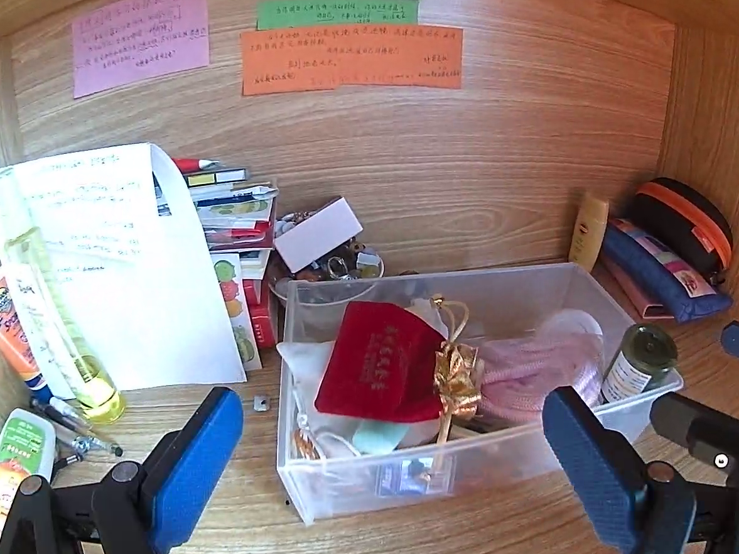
Query: To hold on to the yellow bottle @ (98, 397) with a single half-width crop, which side should I cut away, left or right?
Result: right
Query: Counting the green-lidded jar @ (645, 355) and the yellow bottle @ (98, 397), how many lie further left in the image than the yellow bottle @ (98, 397): none or one?
Result: none
Query: If I want a cropped picture showing the green-lidded jar without the gold bow, should I cut from the right or left side?
Result: left
